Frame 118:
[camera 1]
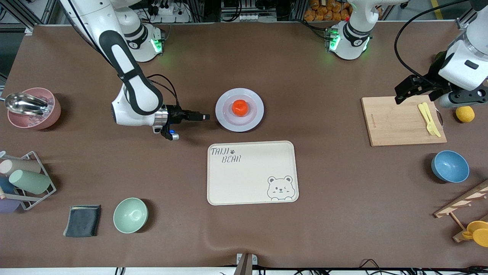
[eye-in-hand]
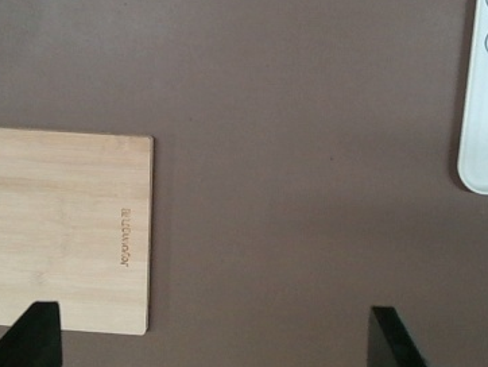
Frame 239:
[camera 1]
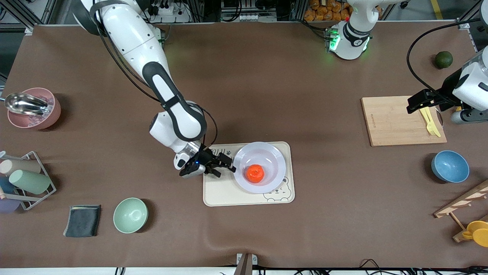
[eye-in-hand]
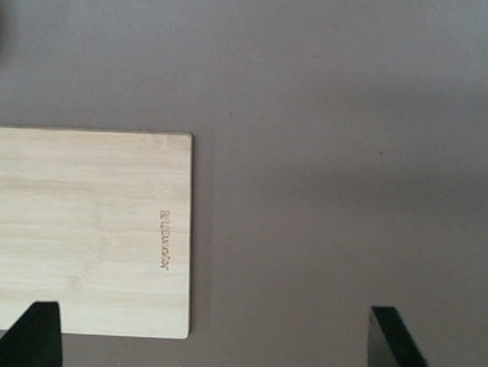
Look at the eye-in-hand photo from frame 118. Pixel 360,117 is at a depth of 59.0cm.
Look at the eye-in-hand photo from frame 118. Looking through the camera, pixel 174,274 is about 63.5cm away.
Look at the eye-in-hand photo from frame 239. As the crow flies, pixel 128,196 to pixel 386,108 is 29.2cm.
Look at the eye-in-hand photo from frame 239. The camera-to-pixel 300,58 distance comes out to 53.9cm.
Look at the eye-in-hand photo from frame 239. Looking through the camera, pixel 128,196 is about 57.0cm away.
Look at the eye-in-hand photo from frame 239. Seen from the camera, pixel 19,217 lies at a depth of 58.0cm.
